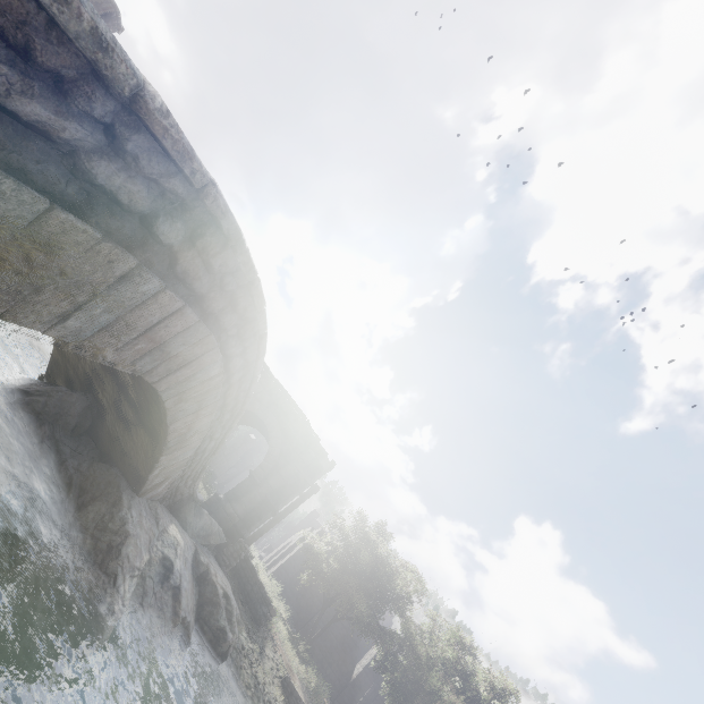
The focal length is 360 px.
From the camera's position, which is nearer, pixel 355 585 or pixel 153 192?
pixel 153 192

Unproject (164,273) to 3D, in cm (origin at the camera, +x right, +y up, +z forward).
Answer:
(-162, 67, 310)

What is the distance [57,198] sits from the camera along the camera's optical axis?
2.09 metres

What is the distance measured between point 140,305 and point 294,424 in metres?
16.3

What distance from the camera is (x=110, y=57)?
1721 millimetres

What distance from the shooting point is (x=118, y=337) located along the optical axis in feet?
10.7

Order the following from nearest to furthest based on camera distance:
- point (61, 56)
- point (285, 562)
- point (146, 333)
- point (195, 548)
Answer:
point (61, 56) < point (146, 333) < point (195, 548) < point (285, 562)

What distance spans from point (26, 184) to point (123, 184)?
1.58ft

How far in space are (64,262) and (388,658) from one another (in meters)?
27.2

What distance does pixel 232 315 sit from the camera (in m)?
4.36

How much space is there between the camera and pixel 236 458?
44.1 m

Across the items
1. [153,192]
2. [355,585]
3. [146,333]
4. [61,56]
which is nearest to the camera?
[61,56]

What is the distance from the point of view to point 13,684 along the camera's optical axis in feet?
16.6

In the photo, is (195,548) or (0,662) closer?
(0,662)

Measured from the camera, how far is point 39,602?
562 cm

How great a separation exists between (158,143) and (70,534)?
7126mm

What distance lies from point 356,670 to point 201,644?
26.1 m

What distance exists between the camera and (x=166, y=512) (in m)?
9.38

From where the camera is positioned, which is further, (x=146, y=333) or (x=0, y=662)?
(x=0, y=662)

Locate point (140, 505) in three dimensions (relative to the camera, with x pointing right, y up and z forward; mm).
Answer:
(-4434, -3179, 7433)

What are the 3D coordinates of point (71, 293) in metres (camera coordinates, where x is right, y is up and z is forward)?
(-2.04, 0.43, 2.60)

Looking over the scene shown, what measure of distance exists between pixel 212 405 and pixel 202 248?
3.67m

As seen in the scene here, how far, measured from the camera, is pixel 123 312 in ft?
10.1
